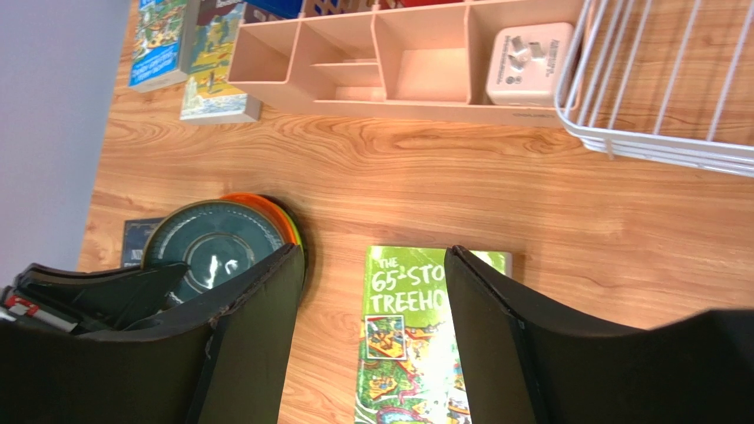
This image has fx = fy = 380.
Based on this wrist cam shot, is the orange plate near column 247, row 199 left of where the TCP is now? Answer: yep
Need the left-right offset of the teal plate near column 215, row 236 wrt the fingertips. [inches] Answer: Looks like 6.5 inches left.
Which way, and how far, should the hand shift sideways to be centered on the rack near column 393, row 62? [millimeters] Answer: 20 millimeters right or so.
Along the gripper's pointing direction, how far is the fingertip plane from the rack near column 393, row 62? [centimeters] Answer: Estimated 25.0 centimeters.
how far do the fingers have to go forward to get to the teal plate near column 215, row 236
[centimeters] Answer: Still 15.1 centimeters.
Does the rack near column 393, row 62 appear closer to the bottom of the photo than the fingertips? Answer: Nope.
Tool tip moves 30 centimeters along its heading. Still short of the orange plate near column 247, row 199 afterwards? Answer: nope
